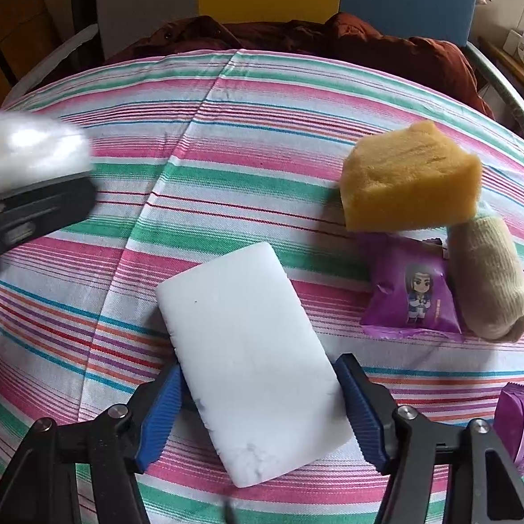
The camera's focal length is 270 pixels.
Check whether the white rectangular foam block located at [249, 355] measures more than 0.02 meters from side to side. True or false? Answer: True.
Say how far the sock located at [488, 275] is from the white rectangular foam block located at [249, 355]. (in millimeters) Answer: About 118 millimeters.
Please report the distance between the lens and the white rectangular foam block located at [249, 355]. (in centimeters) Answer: About 10.3 centimeters.
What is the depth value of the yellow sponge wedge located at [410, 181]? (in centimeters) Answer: About 10.0 centimeters.
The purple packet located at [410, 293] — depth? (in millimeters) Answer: About 105 millimeters.
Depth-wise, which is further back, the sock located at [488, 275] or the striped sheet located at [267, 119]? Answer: The striped sheet.
